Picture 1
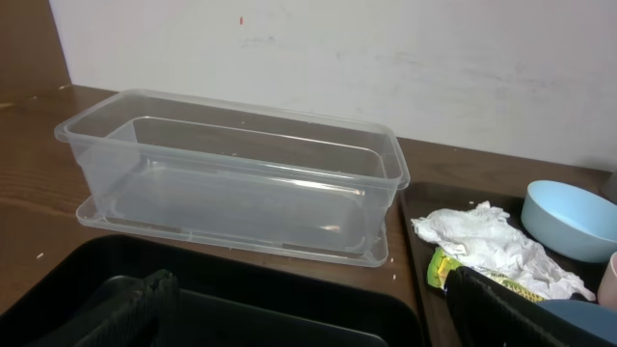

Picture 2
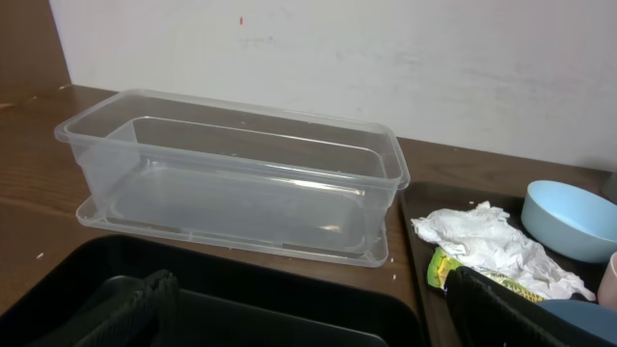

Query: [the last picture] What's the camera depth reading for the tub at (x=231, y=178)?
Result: Approx. 28.8 cm.
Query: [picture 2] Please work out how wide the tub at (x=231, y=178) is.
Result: Approx. 17.1 cm.
